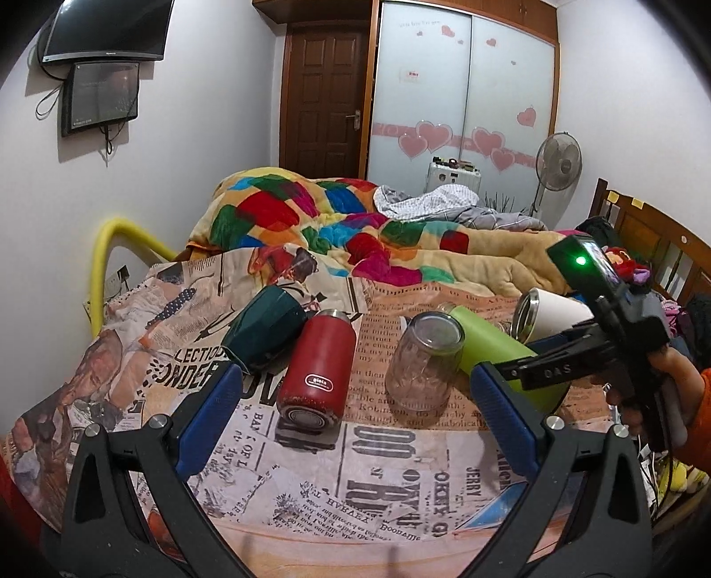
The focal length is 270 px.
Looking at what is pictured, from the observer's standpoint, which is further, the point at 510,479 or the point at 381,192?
the point at 381,192

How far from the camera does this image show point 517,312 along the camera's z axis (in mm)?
332

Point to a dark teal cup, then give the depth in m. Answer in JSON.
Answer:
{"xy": [262, 329], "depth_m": 0.266}

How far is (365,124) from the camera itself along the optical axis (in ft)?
5.810

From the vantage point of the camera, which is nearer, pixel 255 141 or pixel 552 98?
pixel 552 98

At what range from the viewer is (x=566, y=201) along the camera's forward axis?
1.502m

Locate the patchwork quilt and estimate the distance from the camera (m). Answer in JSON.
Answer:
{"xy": [311, 214], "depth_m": 0.818}

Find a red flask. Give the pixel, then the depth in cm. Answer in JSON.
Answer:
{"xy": [320, 365], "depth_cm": 23.1}

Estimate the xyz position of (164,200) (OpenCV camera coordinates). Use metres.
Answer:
(-1.047, -0.470, 1.170)

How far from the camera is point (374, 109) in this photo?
1.747 meters

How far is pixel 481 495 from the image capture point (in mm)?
171

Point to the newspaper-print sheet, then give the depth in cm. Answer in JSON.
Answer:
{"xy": [400, 498], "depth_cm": 17.7}

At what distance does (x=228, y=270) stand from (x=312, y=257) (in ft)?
0.721

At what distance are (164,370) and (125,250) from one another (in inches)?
42.18

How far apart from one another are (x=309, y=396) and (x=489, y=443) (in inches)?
7.26

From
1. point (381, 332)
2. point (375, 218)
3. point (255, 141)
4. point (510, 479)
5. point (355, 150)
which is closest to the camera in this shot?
point (510, 479)

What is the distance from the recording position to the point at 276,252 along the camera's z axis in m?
0.550

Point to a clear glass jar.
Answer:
[425,360]

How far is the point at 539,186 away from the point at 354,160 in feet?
5.703

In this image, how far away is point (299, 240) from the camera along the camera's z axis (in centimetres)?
68.0

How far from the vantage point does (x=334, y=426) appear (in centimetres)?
21.7

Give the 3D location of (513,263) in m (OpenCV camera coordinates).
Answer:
(0.407, -0.060, 0.619)
